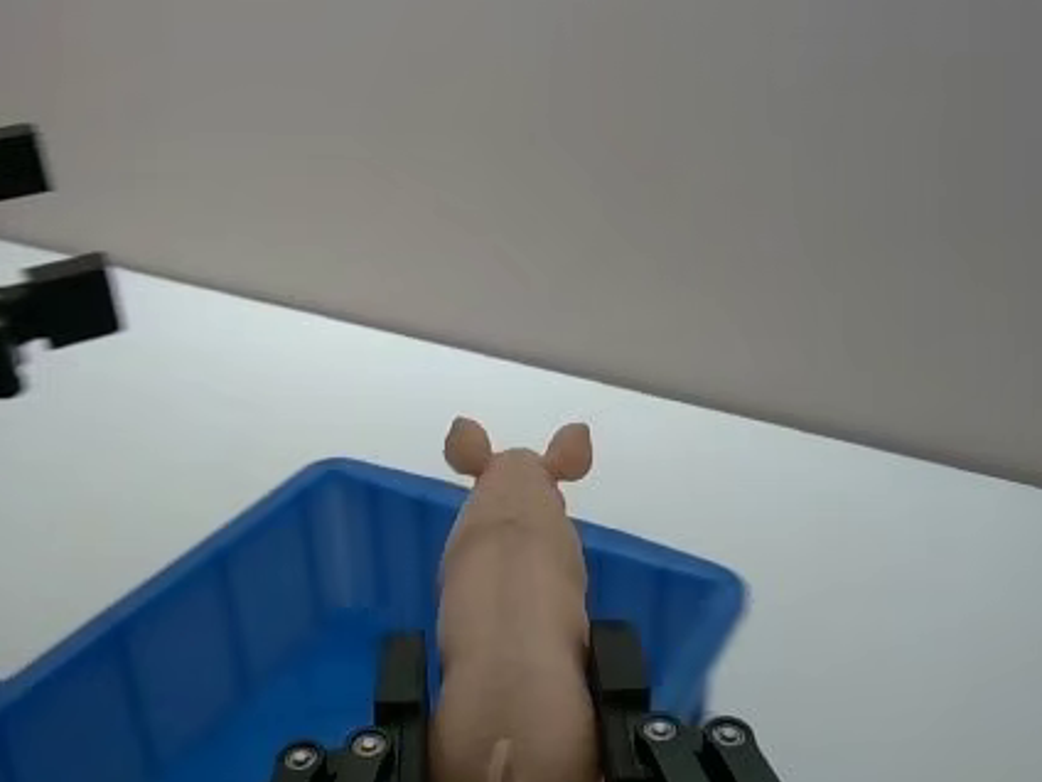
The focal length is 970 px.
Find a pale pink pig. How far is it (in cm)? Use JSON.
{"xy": [514, 586], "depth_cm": 16.3}
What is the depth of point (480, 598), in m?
0.162
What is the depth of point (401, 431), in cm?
57.0
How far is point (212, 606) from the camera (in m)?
0.344
